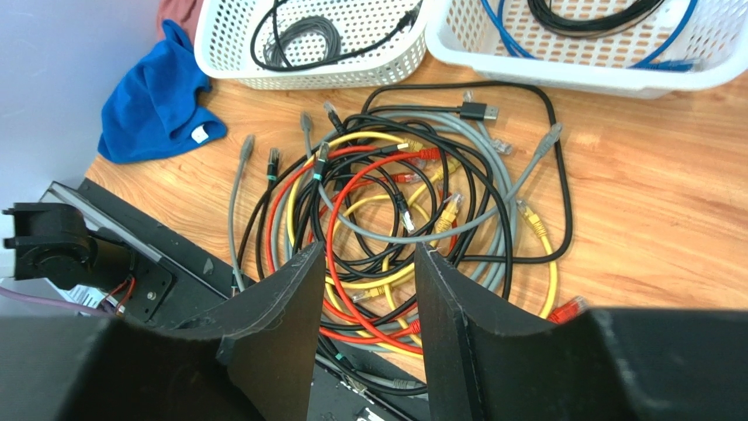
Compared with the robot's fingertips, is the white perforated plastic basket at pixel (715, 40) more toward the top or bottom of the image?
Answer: top
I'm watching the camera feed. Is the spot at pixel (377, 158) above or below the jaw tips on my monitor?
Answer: above
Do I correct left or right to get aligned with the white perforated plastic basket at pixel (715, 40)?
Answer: right
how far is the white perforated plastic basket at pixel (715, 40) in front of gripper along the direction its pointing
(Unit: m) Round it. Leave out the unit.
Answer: 0.23
